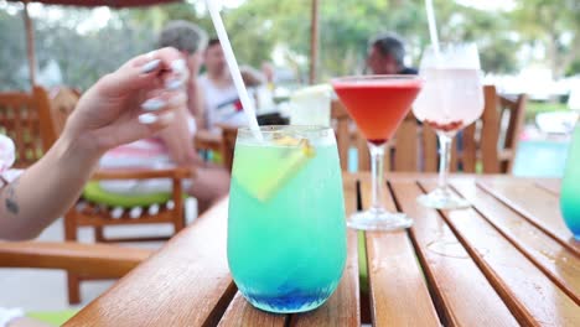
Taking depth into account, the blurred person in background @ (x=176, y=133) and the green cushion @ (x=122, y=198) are 0.4 m apart.
